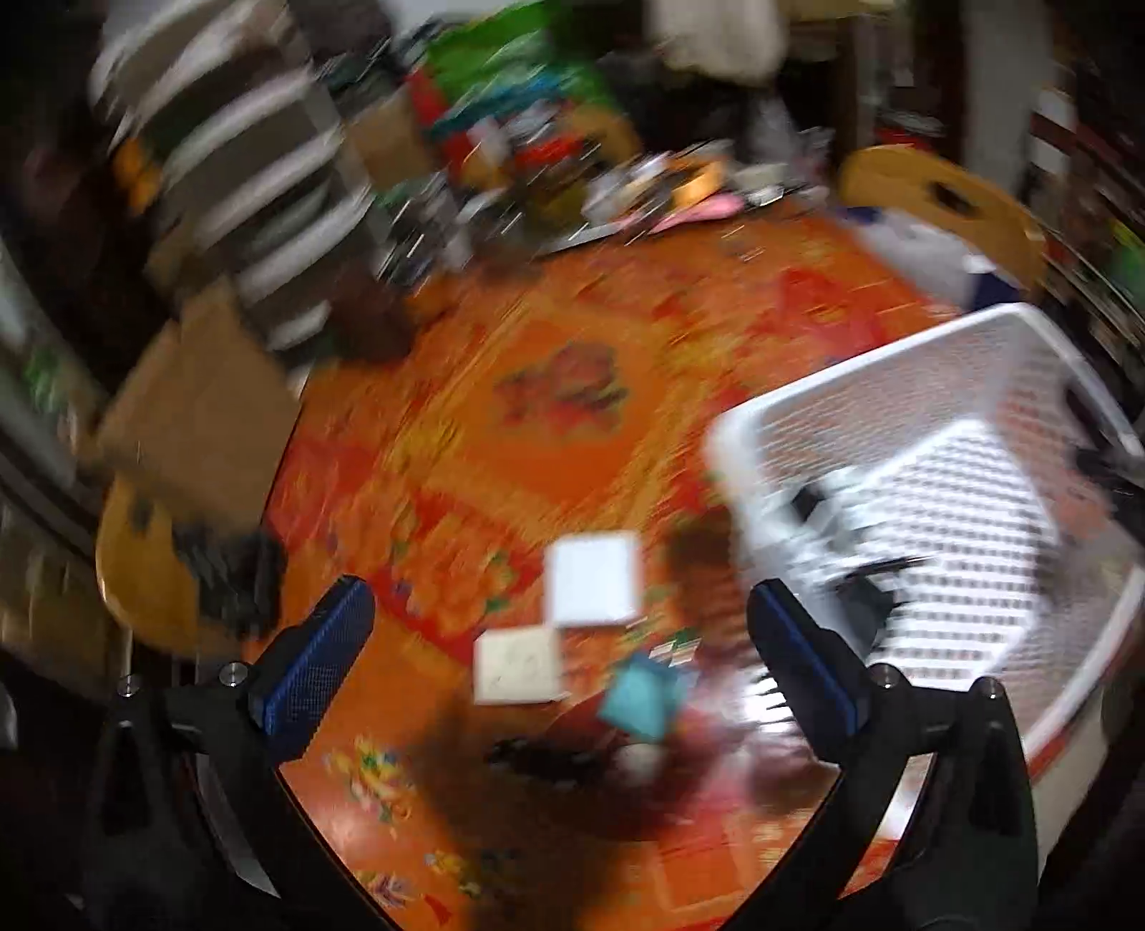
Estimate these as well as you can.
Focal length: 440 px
1. To reach the cardboard box located at column 197, row 428, which vertical direction in the picture must the white square block located at column 590, row 570 travel?
up
2. Is the white square block located at column 590, row 570 too wide for the robot's fingers, which open to 10 centimetres?
no
3. Horizontally, relative to the white square block located at column 590, row 570, is the cardboard box located at column 197, row 428 left or right in the picture?
left
